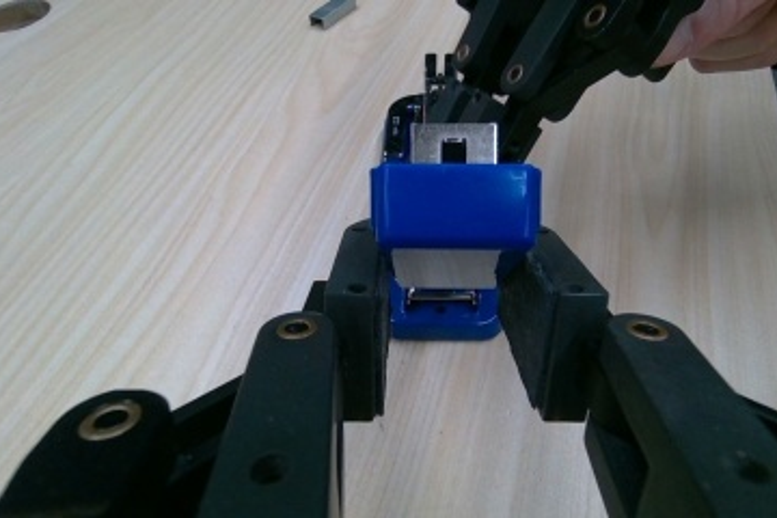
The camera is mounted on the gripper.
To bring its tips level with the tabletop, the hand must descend 74 mm.
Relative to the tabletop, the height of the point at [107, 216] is 0 mm.
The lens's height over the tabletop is 166 mm.
